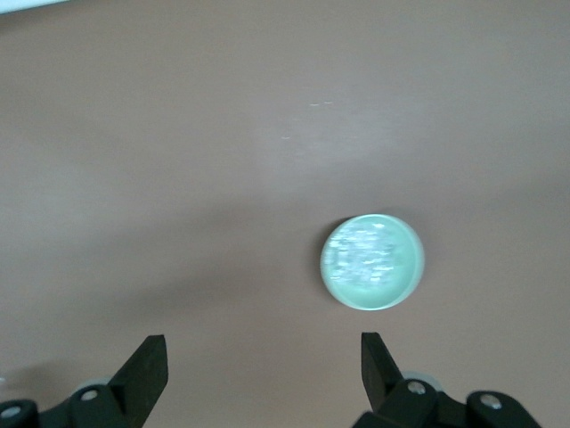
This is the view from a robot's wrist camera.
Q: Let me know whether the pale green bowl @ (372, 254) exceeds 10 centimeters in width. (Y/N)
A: Y
